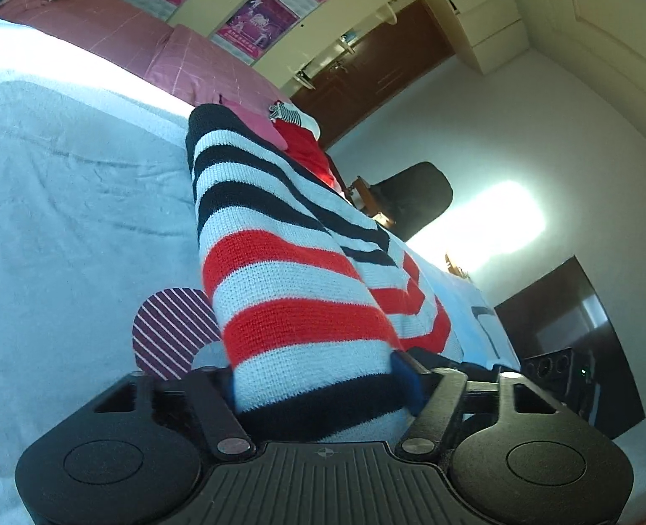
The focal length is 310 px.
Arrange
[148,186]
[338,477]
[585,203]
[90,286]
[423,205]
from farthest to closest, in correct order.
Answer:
[423,205] > [585,203] > [148,186] > [90,286] > [338,477]

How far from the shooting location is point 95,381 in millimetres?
84

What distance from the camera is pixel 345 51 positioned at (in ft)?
8.551

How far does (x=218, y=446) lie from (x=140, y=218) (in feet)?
0.418

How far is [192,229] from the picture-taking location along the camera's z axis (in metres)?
0.171

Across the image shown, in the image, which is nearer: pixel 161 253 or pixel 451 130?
pixel 161 253

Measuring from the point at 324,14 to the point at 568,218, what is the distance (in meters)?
2.435

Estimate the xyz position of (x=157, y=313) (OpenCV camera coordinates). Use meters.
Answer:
(-0.073, 0.021, 0.125)

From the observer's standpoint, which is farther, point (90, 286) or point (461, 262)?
point (461, 262)

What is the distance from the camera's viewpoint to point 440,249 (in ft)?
8.585

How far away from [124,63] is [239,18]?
4.781ft

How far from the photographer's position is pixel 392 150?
10.395 feet

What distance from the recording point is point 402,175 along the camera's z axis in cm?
276.7

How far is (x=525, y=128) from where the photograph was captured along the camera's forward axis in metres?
2.276

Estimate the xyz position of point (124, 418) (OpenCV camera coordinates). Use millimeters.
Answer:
(-51, 39, 62)

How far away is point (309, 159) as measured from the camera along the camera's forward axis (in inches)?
48.04

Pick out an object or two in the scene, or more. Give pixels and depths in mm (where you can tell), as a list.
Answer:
- folded striped sweater [284, 284]
- bedsheet [82, 208]: 116 mm

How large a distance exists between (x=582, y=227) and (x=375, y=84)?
2.499m
